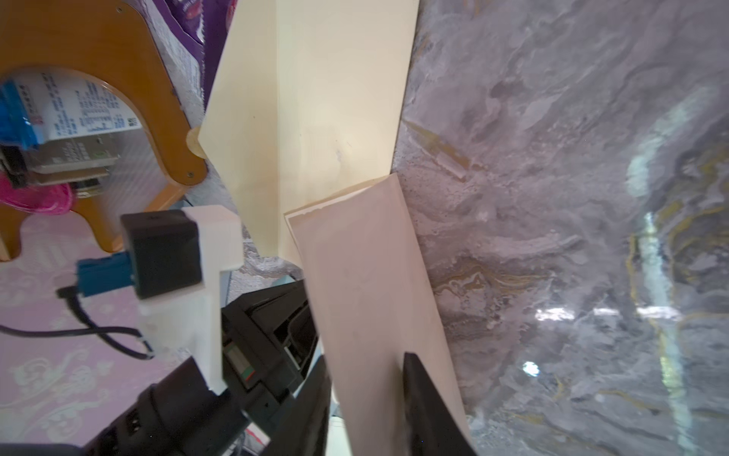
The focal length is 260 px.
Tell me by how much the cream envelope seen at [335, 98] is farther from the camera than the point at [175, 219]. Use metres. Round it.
Close to 0.06 metres.
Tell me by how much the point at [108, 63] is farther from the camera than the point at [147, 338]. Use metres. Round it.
Close to 0.13 metres.
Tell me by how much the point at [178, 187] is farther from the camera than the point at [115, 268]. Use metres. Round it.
Close to 0.17 metres.
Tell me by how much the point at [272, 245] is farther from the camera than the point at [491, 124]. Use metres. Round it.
Close to 0.14 metres.
